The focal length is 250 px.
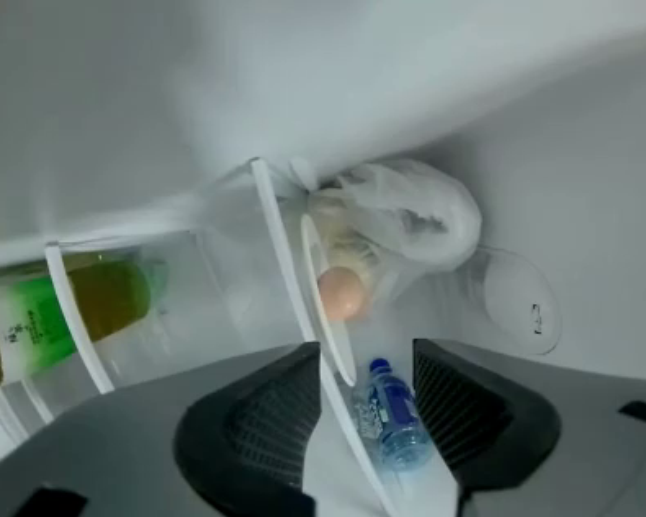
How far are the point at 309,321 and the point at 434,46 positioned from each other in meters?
0.17

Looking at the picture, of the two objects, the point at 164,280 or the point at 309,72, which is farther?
the point at 164,280

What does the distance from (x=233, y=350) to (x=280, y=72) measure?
1.622 feet

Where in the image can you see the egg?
(339, 290)

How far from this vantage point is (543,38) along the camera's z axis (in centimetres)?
4.9

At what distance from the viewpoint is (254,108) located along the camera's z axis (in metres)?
0.08

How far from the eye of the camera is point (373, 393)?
374 mm

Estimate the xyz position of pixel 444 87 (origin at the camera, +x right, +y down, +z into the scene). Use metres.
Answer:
(0.057, -0.083, 0.093)

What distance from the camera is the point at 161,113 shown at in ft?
0.22

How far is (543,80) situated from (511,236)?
0.15 metres

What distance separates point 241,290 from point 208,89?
1.355ft

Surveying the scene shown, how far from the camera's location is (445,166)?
0.25 meters

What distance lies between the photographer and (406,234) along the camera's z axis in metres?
0.24

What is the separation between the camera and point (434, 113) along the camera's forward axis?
0.427ft

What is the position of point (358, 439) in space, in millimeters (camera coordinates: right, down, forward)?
(24, 148, 181)

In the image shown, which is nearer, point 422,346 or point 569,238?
point 422,346

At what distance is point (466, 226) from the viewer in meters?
0.20

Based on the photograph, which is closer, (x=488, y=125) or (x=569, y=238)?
(x=569, y=238)
